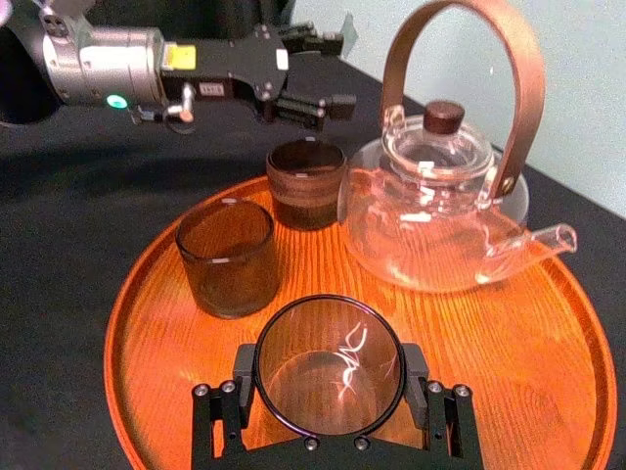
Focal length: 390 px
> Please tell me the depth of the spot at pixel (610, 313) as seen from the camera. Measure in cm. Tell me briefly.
The spot at pixel (610, 313) sits 27.6 cm from the camera.
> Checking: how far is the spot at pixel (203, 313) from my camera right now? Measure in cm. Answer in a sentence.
The camera sees the spot at pixel (203, 313) at a depth of 28.4 cm.
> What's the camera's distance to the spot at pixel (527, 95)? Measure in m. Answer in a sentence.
The range from the camera to the spot at pixel (527, 95) is 0.201 m.
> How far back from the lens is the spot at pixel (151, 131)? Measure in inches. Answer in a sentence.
From the viewpoint of this photo, the spot at pixel (151, 131) is 20.8 in away.
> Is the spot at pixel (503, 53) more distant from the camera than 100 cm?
no
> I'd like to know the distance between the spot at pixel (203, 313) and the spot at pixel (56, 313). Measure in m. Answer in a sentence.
The distance of the spot at pixel (203, 313) from the spot at pixel (56, 313) is about 0.115 m.
